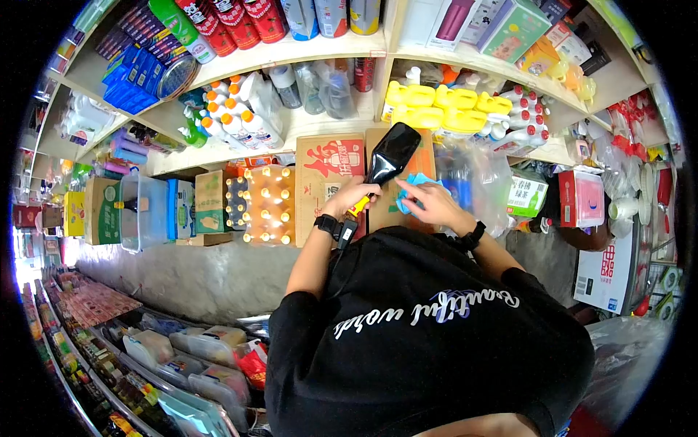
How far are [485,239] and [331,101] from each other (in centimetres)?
58.7

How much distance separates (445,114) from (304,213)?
1.564 feet

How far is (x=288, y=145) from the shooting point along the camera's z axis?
0.750m

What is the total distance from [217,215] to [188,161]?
11.50 inches

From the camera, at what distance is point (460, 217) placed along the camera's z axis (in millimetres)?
426

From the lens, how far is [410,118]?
0.555m

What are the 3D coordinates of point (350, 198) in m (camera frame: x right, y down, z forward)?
(-0.002, -0.044, 0.498)

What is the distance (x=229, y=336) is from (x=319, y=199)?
108.5 cm

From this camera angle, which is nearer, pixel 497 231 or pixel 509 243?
pixel 497 231

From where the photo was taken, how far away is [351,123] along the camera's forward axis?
0.743 metres

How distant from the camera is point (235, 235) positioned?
1.359 m

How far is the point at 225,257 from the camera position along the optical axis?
1.334 metres

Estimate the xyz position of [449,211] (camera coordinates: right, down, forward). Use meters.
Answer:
(0.201, -0.013, 0.429)

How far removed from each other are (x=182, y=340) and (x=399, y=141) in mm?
1554

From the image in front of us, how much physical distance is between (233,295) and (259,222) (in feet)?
3.004

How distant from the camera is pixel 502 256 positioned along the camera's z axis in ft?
1.236

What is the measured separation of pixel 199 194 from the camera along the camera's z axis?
35.11 inches

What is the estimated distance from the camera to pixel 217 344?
958 millimetres

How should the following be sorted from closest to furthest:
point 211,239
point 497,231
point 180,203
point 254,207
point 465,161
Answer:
point 497,231
point 465,161
point 254,207
point 180,203
point 211,239

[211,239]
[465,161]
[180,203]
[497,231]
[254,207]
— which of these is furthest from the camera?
[211,239]

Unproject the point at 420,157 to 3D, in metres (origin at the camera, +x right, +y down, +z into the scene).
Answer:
(0.186, -0.166, 0.570)

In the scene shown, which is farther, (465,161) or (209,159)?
(209,159)
